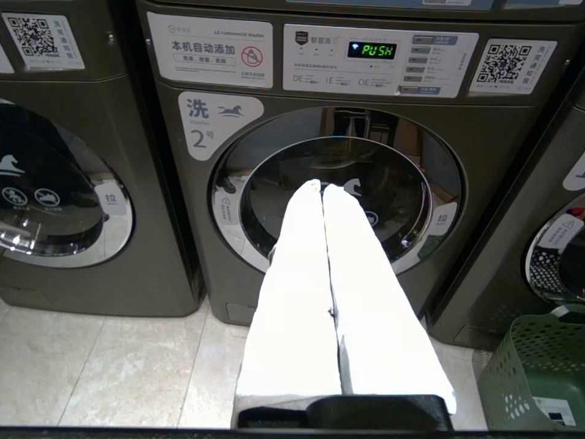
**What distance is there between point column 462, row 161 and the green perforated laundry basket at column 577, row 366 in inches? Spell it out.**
Thirty-four inches.

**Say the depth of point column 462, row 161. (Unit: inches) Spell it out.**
Thirty inches.

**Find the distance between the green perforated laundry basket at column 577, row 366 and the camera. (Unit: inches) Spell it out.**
Forty-seven inches.

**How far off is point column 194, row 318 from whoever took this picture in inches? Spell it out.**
Fifty-two inches.

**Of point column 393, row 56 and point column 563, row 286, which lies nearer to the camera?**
Point column 393, row 56.

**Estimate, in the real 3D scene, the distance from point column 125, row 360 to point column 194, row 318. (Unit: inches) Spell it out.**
Ten inches.

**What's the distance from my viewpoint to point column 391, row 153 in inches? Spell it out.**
Thirty inches.

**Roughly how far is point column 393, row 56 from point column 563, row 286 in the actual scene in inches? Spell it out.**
Twenty-nine inches.

